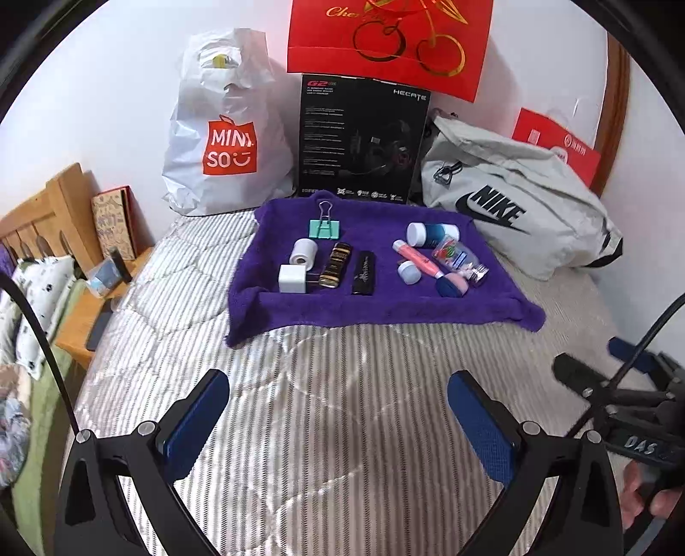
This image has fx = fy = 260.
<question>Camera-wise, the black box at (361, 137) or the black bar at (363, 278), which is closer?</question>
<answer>the black bar</answer>
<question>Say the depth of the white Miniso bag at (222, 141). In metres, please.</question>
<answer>approximately 0.304 metres</answer>
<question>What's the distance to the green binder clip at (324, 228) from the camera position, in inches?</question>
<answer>approximately 14.3 inches</answer>
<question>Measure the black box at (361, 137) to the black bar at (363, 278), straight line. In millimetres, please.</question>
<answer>approximately 255 millimetres</answer>
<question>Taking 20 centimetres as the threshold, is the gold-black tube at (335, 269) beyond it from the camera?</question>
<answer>yes</answer>
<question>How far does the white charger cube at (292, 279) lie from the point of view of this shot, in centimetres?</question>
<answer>approximately 27.9 centimetres</answer>
